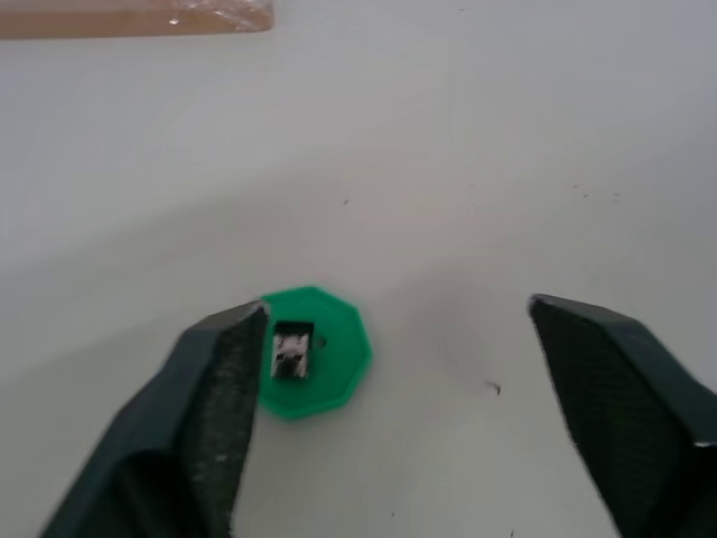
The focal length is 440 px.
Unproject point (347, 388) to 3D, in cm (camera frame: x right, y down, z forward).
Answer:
(-0.4, 3.8, 14.1)

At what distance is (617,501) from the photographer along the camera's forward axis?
70 millimetres

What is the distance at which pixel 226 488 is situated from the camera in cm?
6.9

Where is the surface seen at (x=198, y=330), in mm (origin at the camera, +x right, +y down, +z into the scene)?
(-28, 11, 77)

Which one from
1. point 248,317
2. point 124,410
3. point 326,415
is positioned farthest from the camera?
point 326,415

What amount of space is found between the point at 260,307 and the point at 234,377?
0.03 m

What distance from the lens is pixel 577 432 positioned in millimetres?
81

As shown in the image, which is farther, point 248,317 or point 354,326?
point 354,326

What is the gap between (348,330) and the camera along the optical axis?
154mm

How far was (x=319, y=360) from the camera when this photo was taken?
5.82 inches

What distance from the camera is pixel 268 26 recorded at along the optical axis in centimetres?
27.1

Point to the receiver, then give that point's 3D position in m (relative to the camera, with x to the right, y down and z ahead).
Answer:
(294, 349), at (-0.022, 0.026, 0.144)

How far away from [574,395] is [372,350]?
0.259ft

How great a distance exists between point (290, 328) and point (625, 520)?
0.348 ft

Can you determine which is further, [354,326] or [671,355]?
[354,326]

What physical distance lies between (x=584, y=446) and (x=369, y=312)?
9.2cm

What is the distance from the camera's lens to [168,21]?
0.873 feet

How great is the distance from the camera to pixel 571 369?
0.08 m
